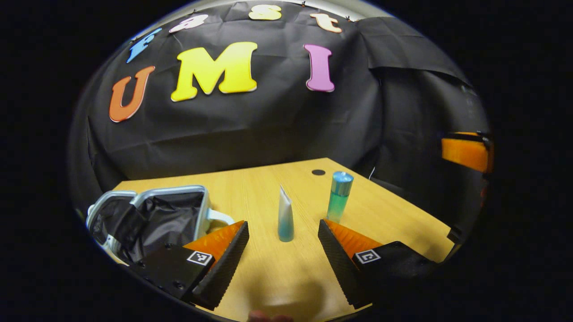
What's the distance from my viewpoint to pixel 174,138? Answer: 17.2 inches.
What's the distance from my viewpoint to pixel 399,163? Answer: 22.4 inches.
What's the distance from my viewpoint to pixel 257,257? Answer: 7.7 inches.
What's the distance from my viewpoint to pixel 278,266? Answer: 7.0 inches.
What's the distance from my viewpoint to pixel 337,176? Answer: 7.9 inches.
